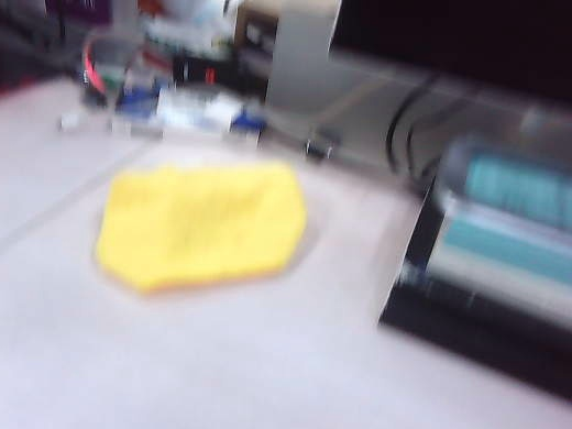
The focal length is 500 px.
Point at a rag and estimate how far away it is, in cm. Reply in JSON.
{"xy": [204, 223], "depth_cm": 46.1}
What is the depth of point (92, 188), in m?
0.534
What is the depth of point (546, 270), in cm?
38.2
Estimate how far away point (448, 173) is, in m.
0.434
